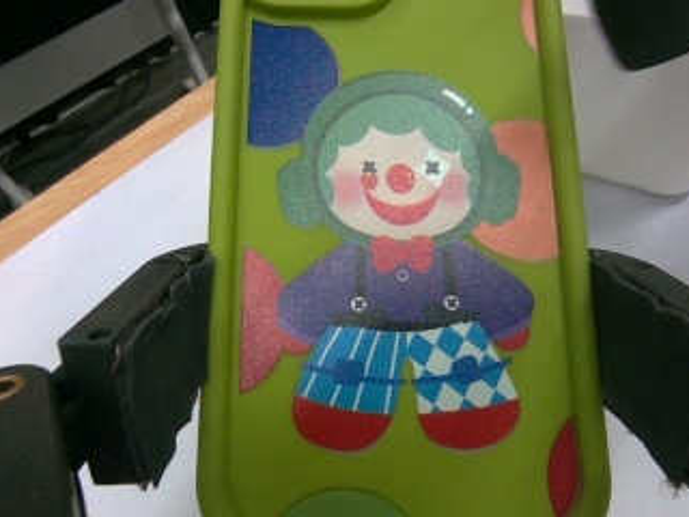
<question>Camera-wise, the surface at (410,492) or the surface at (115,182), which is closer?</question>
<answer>The surface at (410,492).</answer>
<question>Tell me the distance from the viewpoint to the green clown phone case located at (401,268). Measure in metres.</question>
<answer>~0.086 metres.</answer>
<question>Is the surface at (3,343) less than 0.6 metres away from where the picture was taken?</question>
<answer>Yes.</answer>
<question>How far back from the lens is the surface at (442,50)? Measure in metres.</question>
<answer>~0.094 metres.</answer>
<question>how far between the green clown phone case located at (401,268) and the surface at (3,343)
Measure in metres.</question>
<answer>~0.304 metres.</answer>
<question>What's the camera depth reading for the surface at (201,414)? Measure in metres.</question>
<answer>~0.082 metres.</answer>
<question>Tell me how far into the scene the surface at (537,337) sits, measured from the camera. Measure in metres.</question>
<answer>~0.084 metres.</answer>
